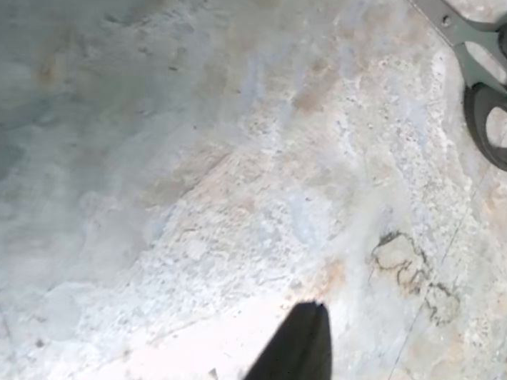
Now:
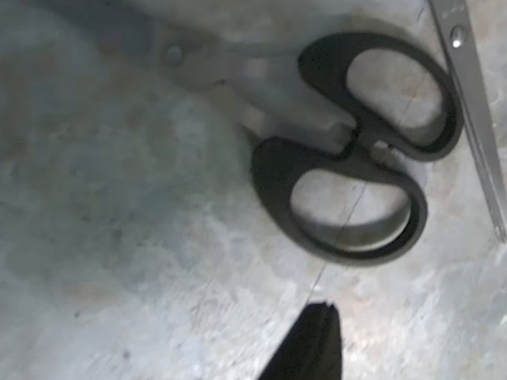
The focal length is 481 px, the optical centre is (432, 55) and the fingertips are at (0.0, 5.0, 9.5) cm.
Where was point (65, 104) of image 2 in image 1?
[389, 43]
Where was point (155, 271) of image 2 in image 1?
[411, 158]
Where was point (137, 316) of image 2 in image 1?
[400, 186]
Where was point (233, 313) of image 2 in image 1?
[441, 193]
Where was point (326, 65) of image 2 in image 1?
out of view
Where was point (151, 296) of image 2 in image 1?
[407, 174]
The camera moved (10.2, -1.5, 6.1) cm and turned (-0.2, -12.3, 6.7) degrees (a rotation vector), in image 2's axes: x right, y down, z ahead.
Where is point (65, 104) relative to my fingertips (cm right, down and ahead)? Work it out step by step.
Match in image 1: (389, 43)
Lens distortion: small
With the camera's turn undone = (389, 43) rotated by (0.2, 12.3, -6.7) degrees = (491, 40)
Shift in x = 491 - 65 = 426 px
Pixels from centre = 491 - 432 = 59 px
Depth = (focal length * move right - pixels from centre * move ahead) / shift = (481 * 10.2 - 59 * 6.1) / 426 = (4906.2 - 359.9) / 426 = 4546.3 / 426 = 10.7 cm
Right of the camera = (x - centre x) * depth / focal length = (65 - 432) * 10.7 / 481 = -8.2 cm
Down from the camera = (y - centre y) * depth / focal length = (104 - 55) * 10.7 / 481 = 1.1 cm
Offset = (right, down, depth) - fingertips = (-8.2, 1.1, 10.7) - (0.0, 5.0, 9.5) = (-8.2, -3.9, 1.2) cm
Between the fingers? no
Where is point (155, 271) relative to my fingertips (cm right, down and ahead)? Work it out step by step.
Match in image 1: (411, 158)
Lens distortion: small
With the camera's turn undone = (411, 158) rotated by (0.2, 12.3, -6.7) degrees = (527, 154)
Shift in x = 527 - 155 = 372 px
Pixels from centre = 527 - 432 = 95 px
Depth = (focal length * move right - pixels from centre * move ahead) / shift = (481 * 10.2 - 95 * 6.1) / 372 = (4906.2 - 579.5) / 372 = 4326.7 / 372 = 11.6 cm
Right of the camera ~ -6.7 cm
Down from the camera ~ 4.9 cm
Offset = (right, down, depth) - fingertips = (-6.7, 4.9, 11.6) - (0.0, 5.0, 9.5) = (-6.7, -0.1, 2.1) cm
Between the fingers? no
